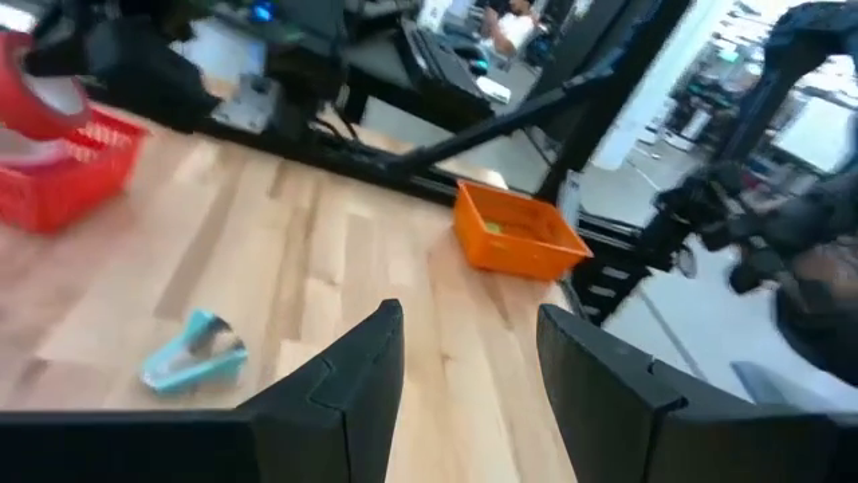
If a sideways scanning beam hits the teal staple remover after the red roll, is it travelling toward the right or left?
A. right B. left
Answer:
A.
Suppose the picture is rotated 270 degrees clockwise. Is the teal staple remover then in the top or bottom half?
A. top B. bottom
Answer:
B.
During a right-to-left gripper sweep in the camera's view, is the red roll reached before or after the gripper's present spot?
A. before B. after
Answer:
B.
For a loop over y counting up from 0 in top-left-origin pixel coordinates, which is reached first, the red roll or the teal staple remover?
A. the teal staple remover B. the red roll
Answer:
B.
